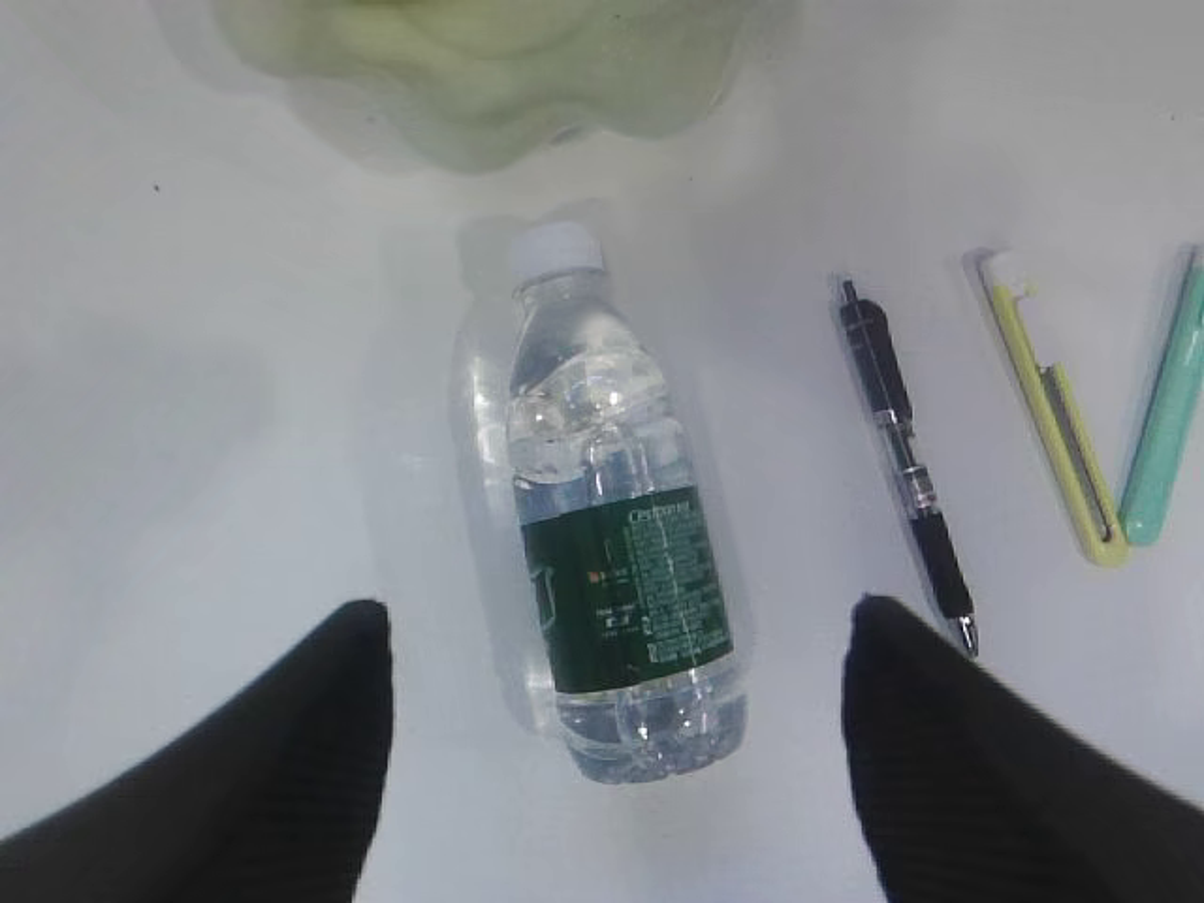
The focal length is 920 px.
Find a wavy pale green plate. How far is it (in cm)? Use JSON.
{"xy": [491, 78], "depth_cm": 34.9}
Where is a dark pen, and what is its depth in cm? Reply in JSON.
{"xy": [907, 461], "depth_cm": 34.5}
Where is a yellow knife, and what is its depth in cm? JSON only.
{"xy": [1054, 403], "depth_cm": 36.2}
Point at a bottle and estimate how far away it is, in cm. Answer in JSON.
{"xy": [602, 510], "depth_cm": 27.7}
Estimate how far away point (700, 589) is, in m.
0.282
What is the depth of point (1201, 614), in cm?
36.3
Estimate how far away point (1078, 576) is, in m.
0.358
